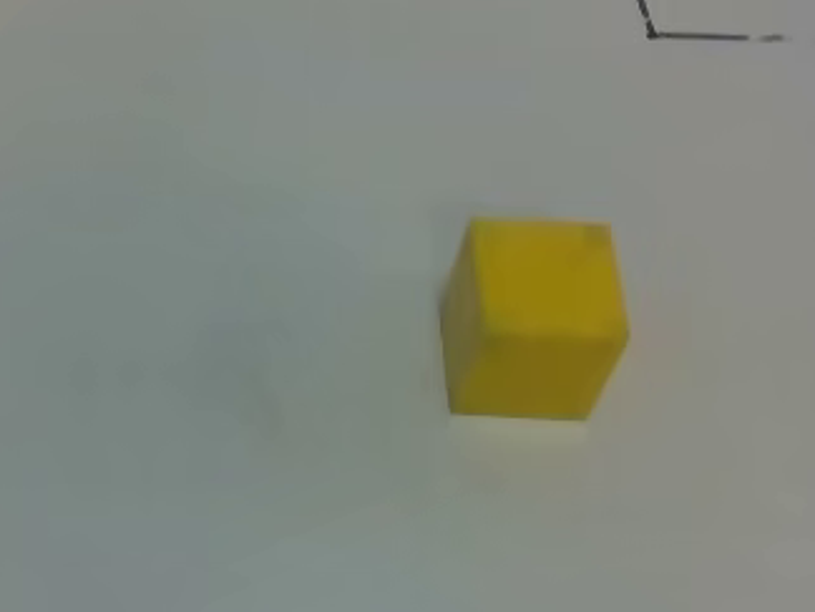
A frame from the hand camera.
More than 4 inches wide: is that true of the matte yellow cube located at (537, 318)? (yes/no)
No.
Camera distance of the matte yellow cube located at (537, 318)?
39.2 centimeters or so.
